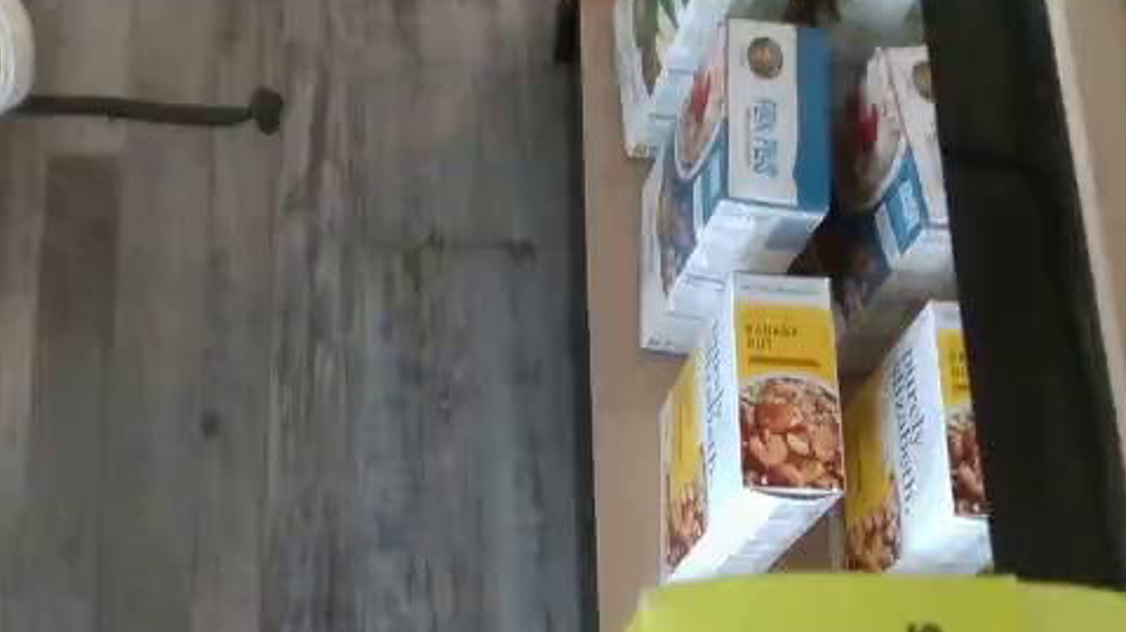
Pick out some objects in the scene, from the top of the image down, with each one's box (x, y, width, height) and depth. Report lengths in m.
- blue and white box: [642, 19, 188, 333], 0.820 m
- blue and white box: [835, 47, 119, 327], 0.864 m
- yellow and white box: [661, 275, 185, 305], 0.775 m
- yellow and white box: [844, 303, 148, 270], 0.830 m

